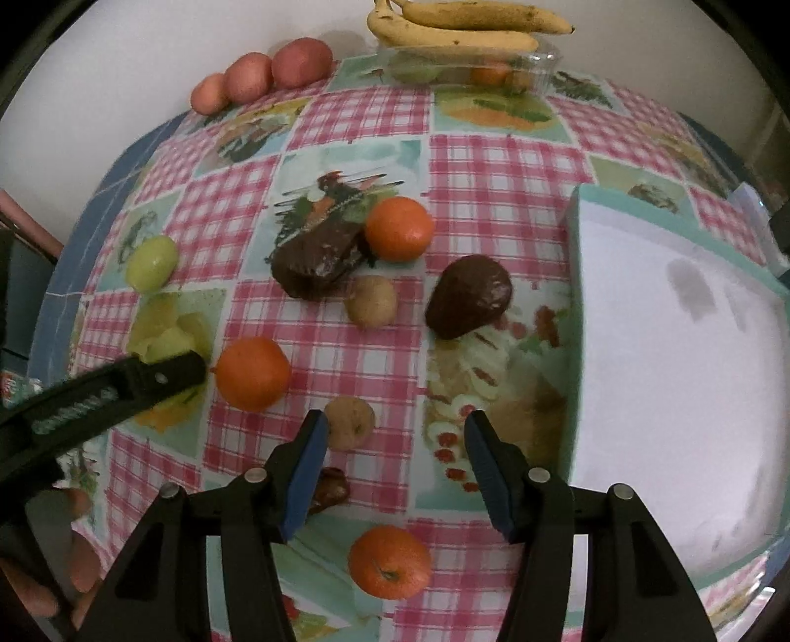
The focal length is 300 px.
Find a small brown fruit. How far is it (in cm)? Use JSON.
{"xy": [349, 415], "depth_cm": 12.9}
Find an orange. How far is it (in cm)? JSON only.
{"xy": [388, 560], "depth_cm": 9.8}
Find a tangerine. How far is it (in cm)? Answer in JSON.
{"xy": [253, 369], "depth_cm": 12.9}
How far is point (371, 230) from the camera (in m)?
0.147
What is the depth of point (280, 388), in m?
0.137
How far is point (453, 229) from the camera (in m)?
0.169
